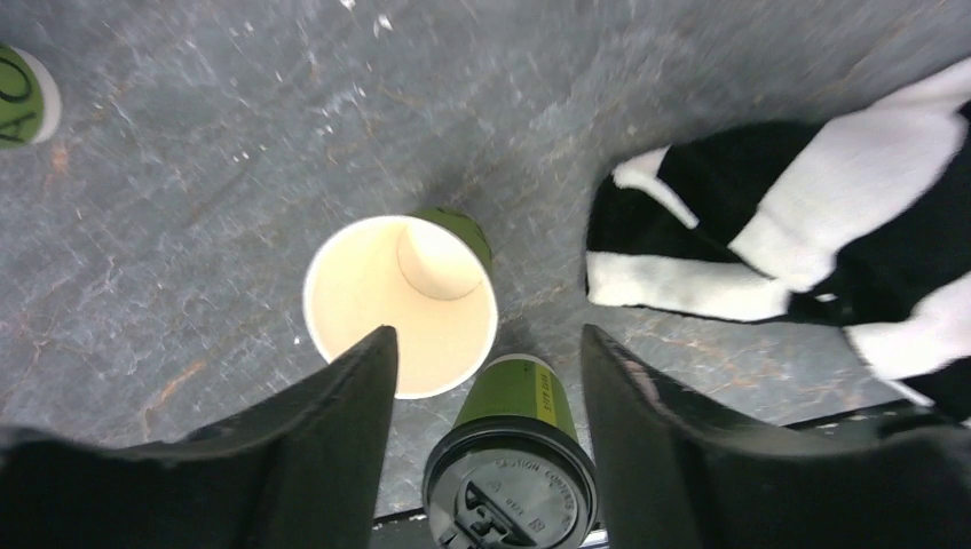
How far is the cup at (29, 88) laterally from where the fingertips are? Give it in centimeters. Left 28.1 cm
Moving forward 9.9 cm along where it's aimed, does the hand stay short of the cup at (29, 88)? Yes
